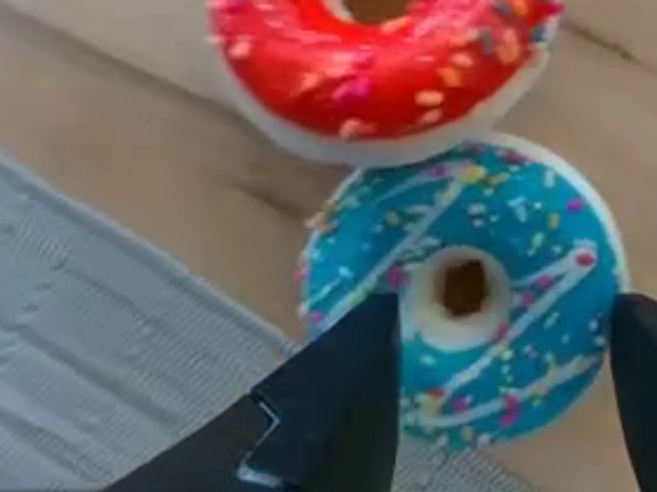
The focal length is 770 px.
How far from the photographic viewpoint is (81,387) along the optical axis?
0.476ft

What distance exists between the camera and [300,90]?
9.6cm

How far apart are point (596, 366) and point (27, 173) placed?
0.328ft

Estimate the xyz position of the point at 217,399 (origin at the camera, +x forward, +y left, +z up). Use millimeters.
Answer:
(140, 19, -27)

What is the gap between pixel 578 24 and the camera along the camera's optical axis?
115 millimetres

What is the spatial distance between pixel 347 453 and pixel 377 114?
4.2 cm

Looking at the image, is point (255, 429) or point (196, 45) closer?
point (255, 429)

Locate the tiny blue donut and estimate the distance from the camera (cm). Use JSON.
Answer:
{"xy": [465, 295], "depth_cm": 11.3}

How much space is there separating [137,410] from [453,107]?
0.275ft

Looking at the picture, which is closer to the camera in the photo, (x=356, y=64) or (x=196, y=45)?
(x=356, y=64)

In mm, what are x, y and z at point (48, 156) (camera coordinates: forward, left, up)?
(139, 47, 15)

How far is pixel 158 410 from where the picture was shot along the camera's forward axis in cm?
14.3

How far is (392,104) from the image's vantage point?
94mm

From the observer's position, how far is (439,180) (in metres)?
0.106

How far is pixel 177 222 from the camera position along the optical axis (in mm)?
136

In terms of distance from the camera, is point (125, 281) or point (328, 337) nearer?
point (328, 337)

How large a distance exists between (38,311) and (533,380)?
0.088 m

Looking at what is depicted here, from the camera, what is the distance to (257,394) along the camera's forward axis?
77 mm
